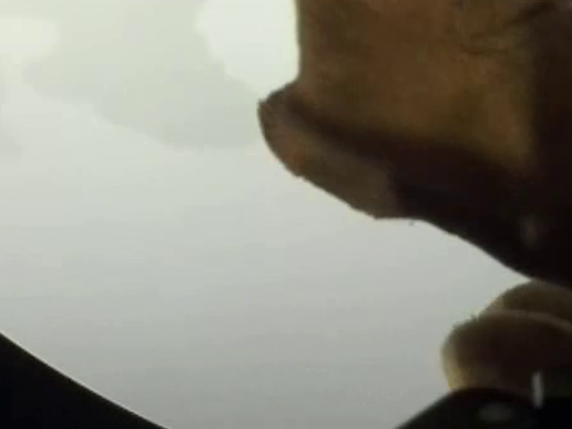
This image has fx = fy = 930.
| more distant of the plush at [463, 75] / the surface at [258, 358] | surface at [258, 358] |
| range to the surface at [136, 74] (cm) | 50.8 |
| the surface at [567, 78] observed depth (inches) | 4.9 |
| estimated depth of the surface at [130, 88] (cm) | 51.5 |
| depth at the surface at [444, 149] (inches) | 5.2 |
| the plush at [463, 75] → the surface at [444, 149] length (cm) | 1.1 |
